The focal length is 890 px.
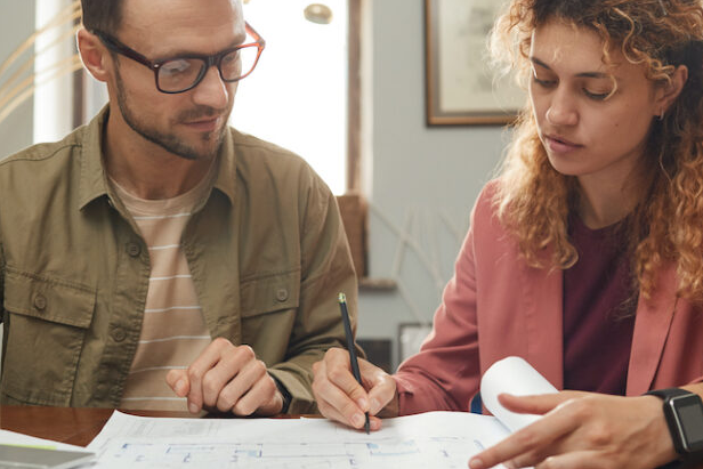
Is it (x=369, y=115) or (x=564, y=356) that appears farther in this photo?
(x=369, y=115)

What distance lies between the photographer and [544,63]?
1207 mm

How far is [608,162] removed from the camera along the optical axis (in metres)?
1.23

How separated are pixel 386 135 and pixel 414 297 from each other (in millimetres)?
585

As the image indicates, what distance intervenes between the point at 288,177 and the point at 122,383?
0.42m

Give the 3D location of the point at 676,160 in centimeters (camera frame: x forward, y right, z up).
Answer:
(125, 46, 11)

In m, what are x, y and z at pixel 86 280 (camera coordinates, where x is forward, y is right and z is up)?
(1.36, -0.40, -0.07)

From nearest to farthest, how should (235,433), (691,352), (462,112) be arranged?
1. (235,433)
2. (691,352)
3. (462,112)

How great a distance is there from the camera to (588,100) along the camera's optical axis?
1.20 m

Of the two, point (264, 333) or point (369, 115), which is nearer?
point (264, 333)

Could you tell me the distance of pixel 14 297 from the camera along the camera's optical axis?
134 centimetres

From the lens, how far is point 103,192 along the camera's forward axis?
1361mm

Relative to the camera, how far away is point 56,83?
334 cm

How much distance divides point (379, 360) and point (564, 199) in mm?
1879

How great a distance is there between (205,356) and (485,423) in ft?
1.05

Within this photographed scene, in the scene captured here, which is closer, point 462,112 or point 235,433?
point 235,433

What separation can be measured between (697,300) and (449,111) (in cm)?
207

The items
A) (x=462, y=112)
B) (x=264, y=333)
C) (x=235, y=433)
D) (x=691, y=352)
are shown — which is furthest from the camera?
(x=462, y=112)

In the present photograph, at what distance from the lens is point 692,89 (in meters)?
1.28

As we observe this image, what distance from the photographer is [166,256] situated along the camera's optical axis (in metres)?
1.39

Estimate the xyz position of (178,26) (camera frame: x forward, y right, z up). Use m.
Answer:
(1.32, -0.26, 0.31)

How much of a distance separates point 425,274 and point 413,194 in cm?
29

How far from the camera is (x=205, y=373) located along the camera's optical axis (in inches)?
39.9
